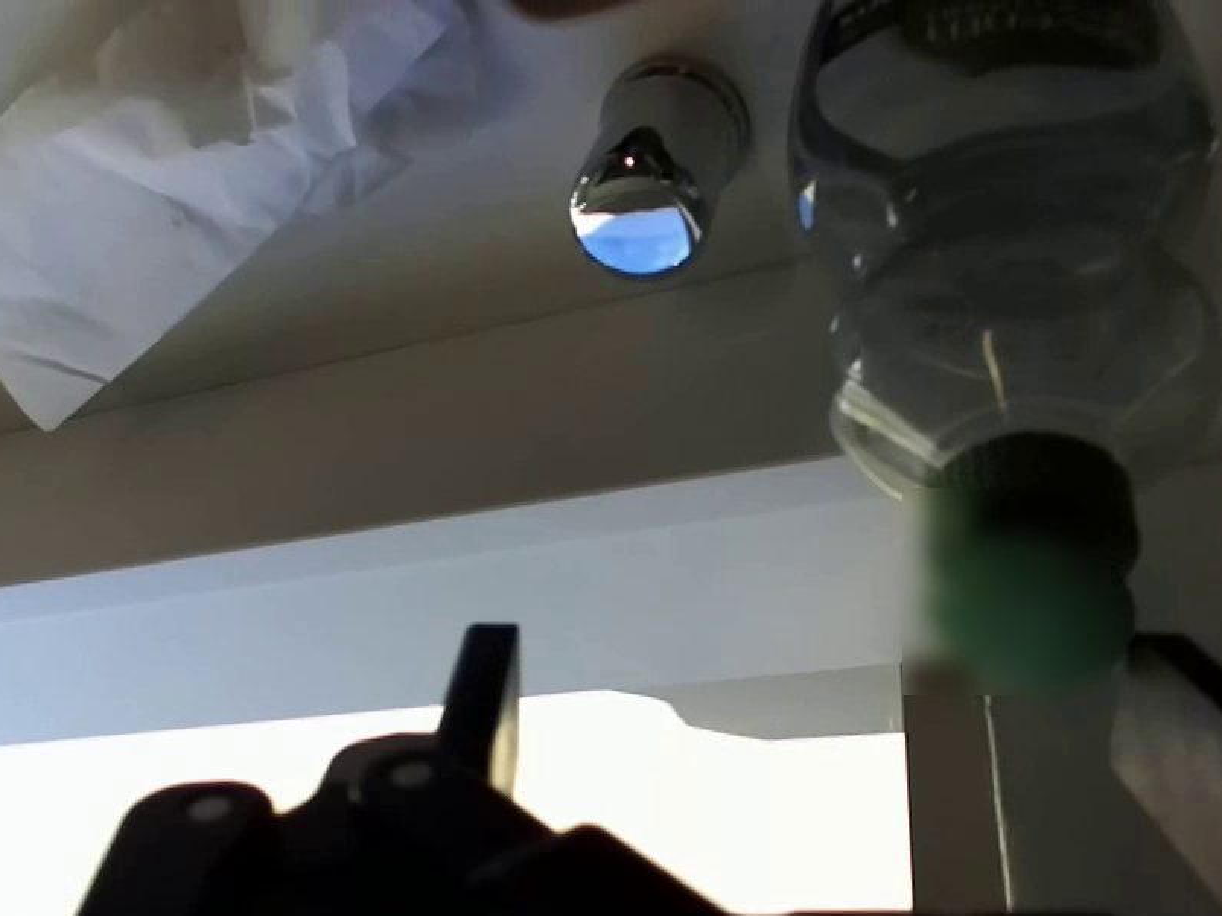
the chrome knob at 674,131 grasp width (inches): 1.6
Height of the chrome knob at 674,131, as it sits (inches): 2.2
